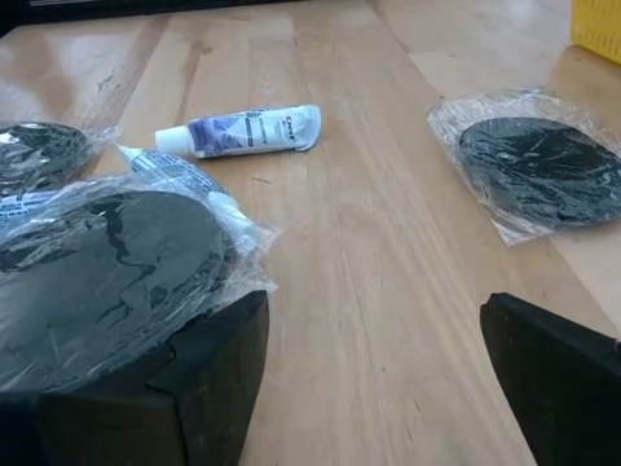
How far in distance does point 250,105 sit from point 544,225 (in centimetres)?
21.5

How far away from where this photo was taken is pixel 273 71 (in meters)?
0.356

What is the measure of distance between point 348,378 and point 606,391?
0.309 feet

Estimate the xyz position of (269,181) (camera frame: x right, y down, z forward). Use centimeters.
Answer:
(-2.2, -2.9, 23.9)

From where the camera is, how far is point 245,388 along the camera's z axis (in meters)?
0.089

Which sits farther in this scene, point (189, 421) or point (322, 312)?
point (322, 312)

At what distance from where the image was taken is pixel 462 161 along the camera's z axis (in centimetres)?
23.7

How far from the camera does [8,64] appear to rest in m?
0.412

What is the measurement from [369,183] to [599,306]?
12.2 centimetres

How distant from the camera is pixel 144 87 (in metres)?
0.351

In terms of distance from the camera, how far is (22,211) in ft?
0.667

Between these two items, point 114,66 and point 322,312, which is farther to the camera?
point 114,66

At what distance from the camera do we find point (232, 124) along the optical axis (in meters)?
0.253

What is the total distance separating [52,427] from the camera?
3.8 cm

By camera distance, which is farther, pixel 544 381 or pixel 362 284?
pixel 362 284

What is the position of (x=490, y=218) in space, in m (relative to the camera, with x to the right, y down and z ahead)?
(0.088, -0.007, 0.202)

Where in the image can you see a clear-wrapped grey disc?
(80, 280)

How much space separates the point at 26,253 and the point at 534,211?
216 mm
